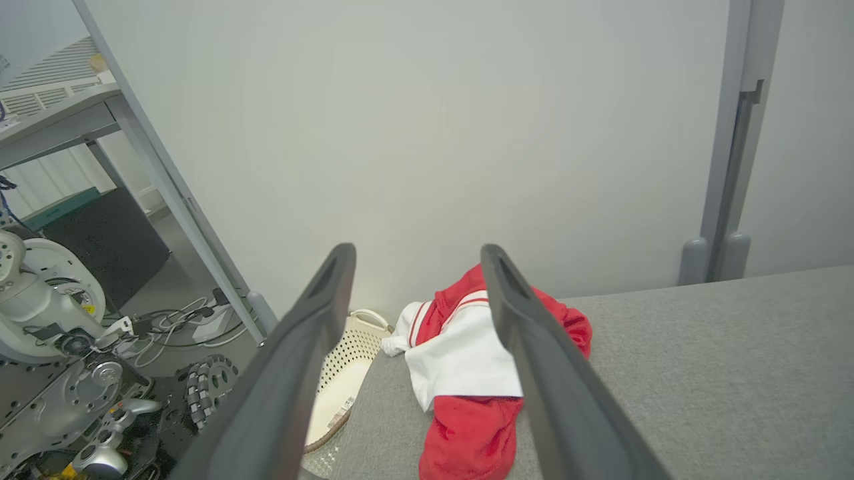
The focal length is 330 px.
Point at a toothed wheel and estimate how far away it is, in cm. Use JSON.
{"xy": [211, 377], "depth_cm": 69.3}
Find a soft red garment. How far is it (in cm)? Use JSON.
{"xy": [470, 442], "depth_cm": 23.8}
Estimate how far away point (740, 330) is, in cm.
28.6
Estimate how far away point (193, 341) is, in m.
1.04
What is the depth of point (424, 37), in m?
0.49
